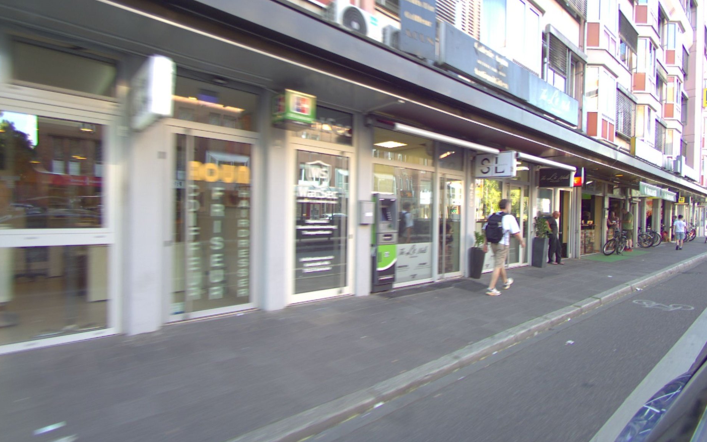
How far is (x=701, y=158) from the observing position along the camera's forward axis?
2681 centimetres

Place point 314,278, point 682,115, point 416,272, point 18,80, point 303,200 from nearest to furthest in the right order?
1. point 18,80
2. point 303,200
3. point 416,272
4. point 314,278
5. point 682,115

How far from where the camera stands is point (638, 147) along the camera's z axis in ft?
44.4

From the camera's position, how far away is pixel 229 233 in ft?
20.8

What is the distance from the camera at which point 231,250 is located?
20.6 ft

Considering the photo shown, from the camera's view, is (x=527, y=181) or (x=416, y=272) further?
(x=527, y=181)

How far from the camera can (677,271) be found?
11.4 meters

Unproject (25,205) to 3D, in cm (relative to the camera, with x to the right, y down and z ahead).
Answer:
(-678, -32, 777)

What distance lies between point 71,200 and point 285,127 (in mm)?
2629

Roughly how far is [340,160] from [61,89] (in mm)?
3728

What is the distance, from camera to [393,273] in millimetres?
6755

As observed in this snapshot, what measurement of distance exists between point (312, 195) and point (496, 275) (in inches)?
148

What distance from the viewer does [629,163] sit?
13.4m

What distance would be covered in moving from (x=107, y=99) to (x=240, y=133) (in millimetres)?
1512

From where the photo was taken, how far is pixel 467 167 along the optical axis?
850 cm

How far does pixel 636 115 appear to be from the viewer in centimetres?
1714

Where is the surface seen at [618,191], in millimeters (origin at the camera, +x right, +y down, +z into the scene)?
(12373, -1323, 17629)

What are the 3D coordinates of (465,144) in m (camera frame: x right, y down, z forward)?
(2.12, -1.40, 7.15)

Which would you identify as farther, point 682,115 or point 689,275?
point 682,115

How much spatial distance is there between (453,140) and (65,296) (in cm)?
689

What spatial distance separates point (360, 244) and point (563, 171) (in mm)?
6950

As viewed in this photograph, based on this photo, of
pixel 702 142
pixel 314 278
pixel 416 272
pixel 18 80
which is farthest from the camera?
pixel 702 142

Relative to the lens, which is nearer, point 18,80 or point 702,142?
point 18,80
